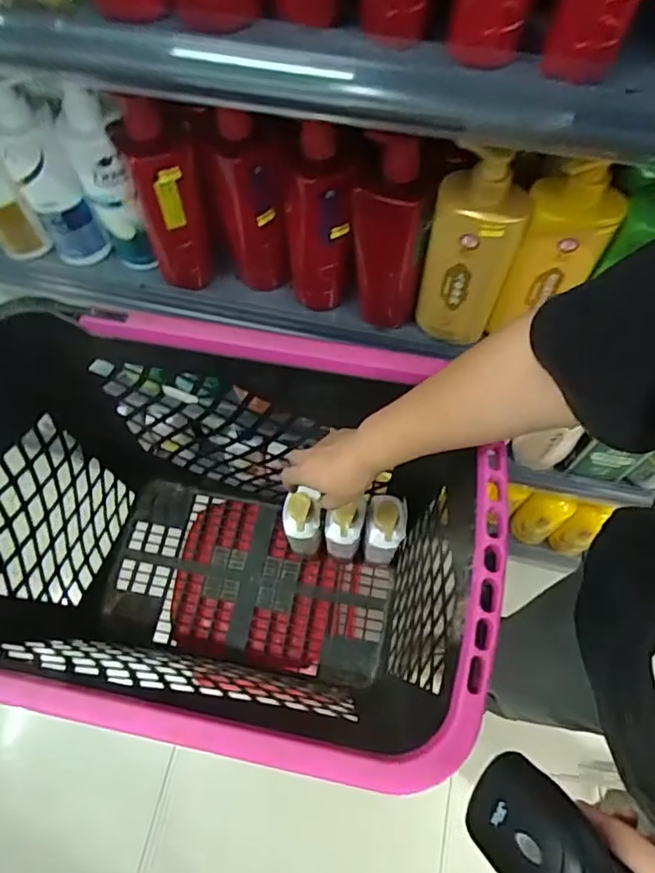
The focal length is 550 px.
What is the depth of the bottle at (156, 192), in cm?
61.2
